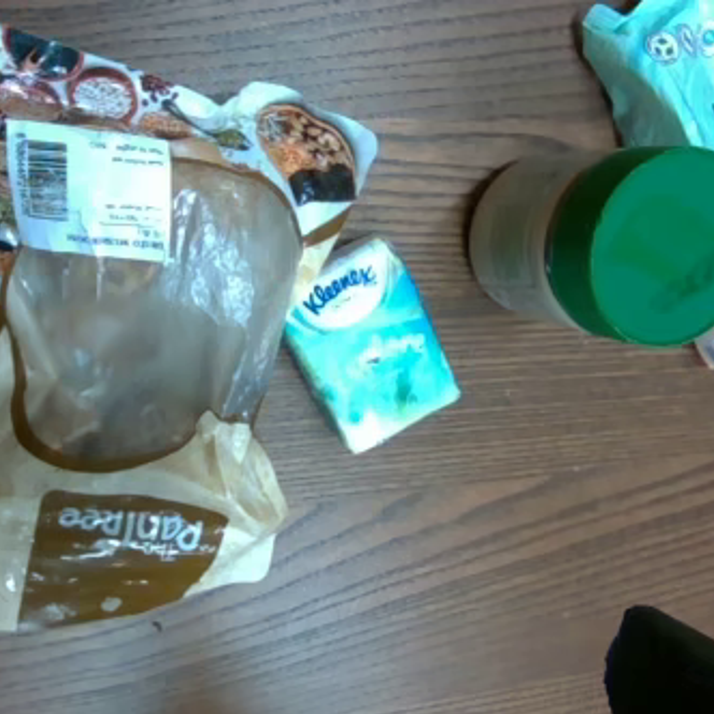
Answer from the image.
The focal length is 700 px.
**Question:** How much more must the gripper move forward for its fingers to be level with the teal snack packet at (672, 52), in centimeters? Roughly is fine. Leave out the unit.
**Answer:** 23

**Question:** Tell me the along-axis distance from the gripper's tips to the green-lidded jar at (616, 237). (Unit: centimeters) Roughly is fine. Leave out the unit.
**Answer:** 15

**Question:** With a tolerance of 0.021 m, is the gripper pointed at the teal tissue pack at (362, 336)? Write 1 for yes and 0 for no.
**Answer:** 0

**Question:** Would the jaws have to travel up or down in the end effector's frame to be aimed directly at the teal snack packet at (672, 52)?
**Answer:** up

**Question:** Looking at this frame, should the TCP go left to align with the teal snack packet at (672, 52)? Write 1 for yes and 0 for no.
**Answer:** 0

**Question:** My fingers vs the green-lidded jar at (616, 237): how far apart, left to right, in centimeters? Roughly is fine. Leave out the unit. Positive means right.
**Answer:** 11

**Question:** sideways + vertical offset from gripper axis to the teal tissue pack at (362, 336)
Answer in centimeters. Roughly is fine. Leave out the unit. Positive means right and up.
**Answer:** (4, -3)

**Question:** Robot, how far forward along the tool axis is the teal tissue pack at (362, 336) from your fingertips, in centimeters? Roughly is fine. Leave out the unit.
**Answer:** 18

